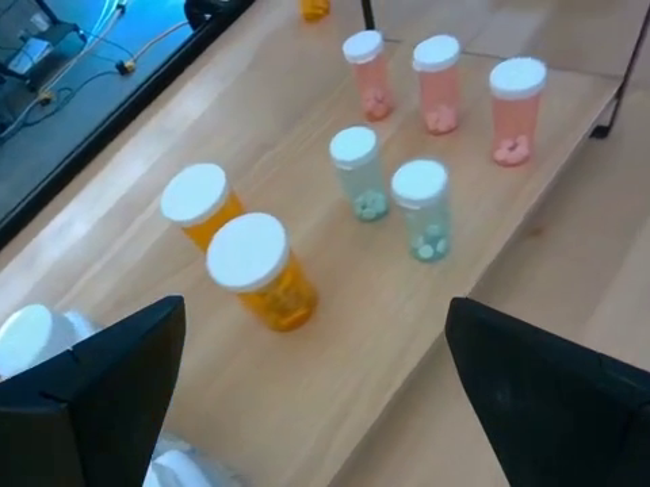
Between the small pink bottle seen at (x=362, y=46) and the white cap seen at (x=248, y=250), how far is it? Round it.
They're about 17 cm apart.
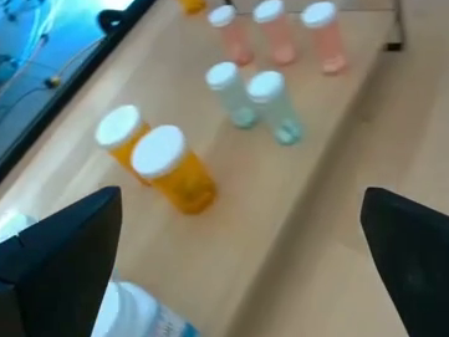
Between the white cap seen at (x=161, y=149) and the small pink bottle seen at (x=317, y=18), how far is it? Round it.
They're about 17 cm apart.
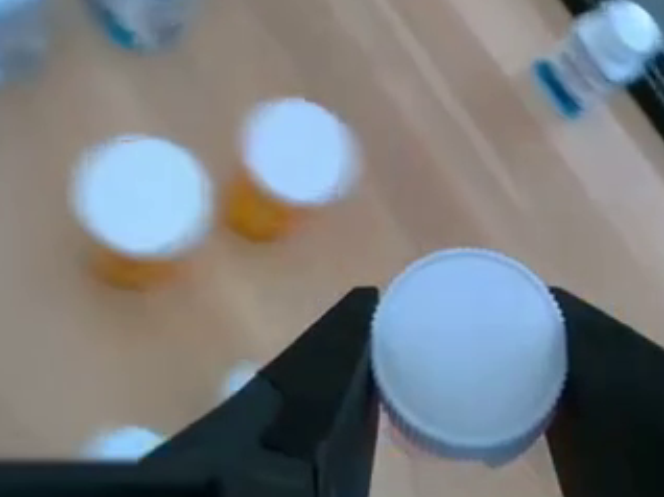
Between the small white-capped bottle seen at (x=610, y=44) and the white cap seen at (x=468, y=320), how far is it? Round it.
They're about 39 cm apart.
